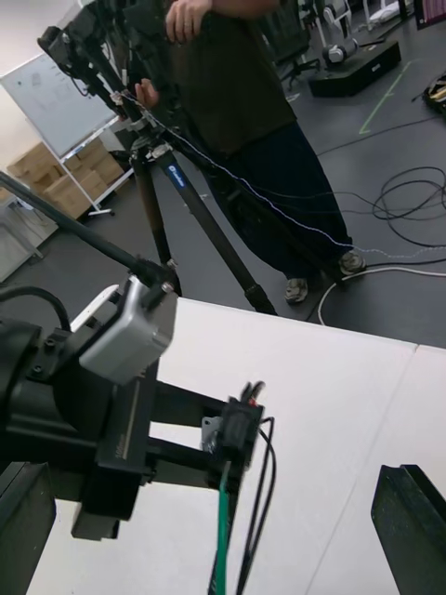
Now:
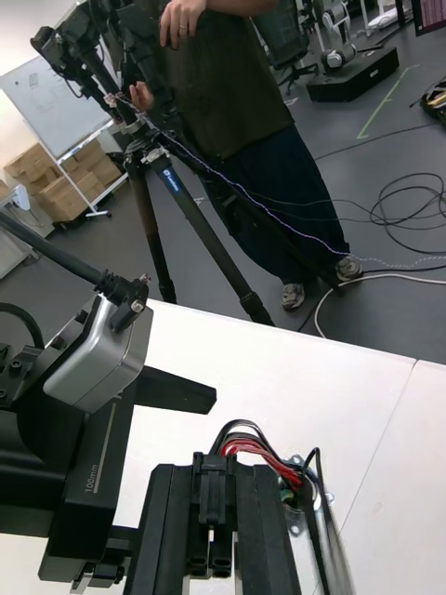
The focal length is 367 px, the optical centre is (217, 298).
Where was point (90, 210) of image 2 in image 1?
[93, 209]
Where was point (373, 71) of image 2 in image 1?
[374, 65]
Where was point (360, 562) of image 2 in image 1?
[364, 533]
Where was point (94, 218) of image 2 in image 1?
[97, 216]
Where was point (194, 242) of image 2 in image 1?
[198, 238]
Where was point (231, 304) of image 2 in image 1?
[236, 297]
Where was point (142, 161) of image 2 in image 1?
[147, 157]
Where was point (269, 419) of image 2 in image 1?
[276, 404]
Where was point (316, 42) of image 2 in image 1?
[317, 37]
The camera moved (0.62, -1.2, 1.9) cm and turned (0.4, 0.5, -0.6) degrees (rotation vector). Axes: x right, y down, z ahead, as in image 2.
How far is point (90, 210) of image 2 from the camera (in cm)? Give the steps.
Match in image 1: (93, 209)
Lens distortion: small
Corrected for the turn = (93, 209) rotated by (-0.4, -0.5, 0.6) degrees = (91, 210)
Shift in x = 91 − 90 = 1 px, too small to triangulate
Estimated depth ≈ 473.0 cm
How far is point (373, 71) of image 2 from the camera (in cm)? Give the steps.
Match in image 1: (374, 65)
Lens distortion: small
Corrected for the turn = (374, 65) rotated by (-0.4, -0.5, 0.6) degrees = (372, 71)
Shift in x = 372 − 373 = -1 px, too small to triangulate
Estimated depth ≈ 324.1 cm
